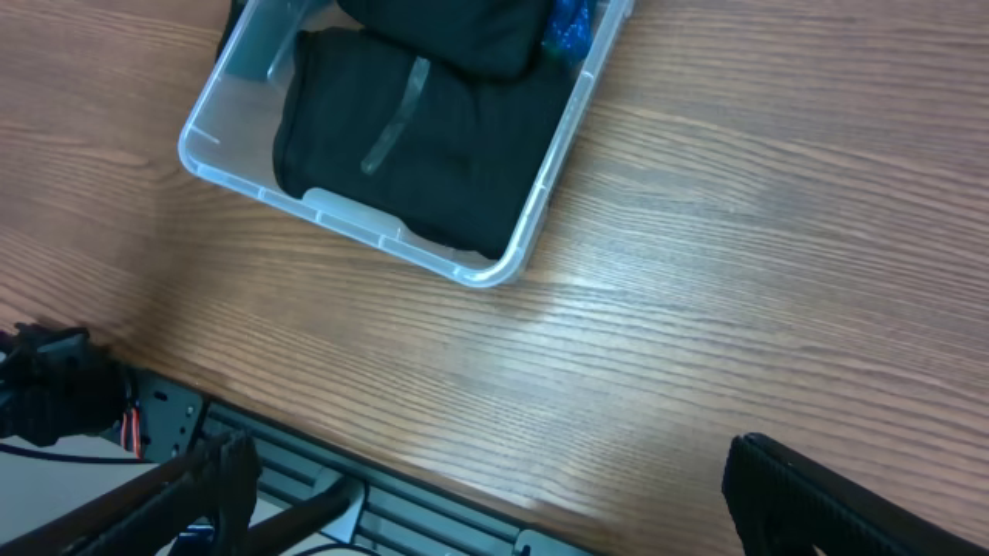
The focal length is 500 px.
In this image, the container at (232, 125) sits on the gripper's left.
In the camera picture, the jaws need to travel toward the container by going up.
